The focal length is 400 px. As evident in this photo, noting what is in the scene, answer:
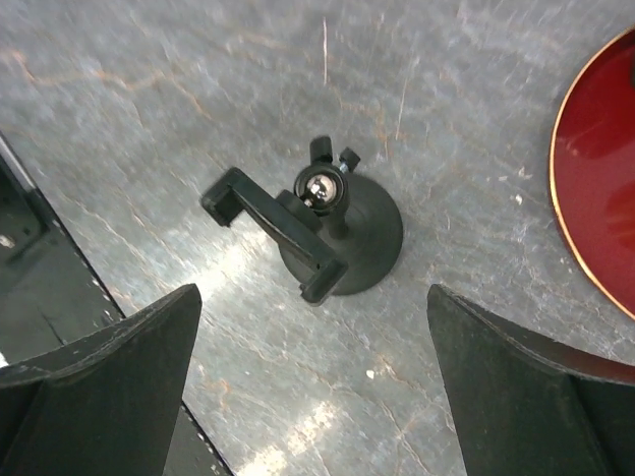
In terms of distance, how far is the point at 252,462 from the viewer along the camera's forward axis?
347 millimetres

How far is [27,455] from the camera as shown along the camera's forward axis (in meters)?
0.062

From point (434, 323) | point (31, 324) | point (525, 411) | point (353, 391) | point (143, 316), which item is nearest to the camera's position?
point (525, 411)

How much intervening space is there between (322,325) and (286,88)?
0.231 m

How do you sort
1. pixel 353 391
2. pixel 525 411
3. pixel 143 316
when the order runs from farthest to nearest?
pixel 353 391, pixel 143 316, pixel 525 411

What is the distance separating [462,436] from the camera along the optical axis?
0.115m

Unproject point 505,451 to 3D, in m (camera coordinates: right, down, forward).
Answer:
(0.042, 0.048, 0.089)

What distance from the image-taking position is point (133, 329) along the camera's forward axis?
0.101m

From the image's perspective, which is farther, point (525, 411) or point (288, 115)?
point (288, 115)

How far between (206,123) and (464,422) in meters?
0.362

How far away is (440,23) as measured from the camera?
383 millimetres

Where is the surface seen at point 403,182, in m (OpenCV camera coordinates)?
(0.079, -0.051, 0.366)

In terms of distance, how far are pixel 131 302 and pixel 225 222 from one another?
238 mm

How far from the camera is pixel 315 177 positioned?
7.67 inches

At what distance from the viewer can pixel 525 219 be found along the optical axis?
0.350 meters

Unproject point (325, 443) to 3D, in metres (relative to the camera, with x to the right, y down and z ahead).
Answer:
(0.007, 0.178, 0.343)

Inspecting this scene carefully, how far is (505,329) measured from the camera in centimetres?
9.9

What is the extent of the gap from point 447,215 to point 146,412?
0.310 metres

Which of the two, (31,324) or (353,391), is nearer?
(353,391)

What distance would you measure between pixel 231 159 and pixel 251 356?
0.187m

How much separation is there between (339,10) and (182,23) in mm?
164

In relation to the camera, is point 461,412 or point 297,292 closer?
point 461,412

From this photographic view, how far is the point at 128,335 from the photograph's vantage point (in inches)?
3.79
